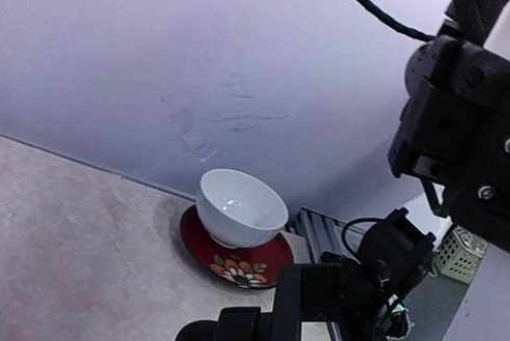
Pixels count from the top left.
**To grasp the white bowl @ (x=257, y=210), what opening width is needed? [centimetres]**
approx. 11.8 centimetres

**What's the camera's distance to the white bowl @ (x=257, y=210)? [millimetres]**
approx. 487 millimetres

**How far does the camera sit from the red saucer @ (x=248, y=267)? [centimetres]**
approx. 45.6 centimetres

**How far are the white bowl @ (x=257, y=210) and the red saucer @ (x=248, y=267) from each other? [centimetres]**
approx. 7.9 centimetres

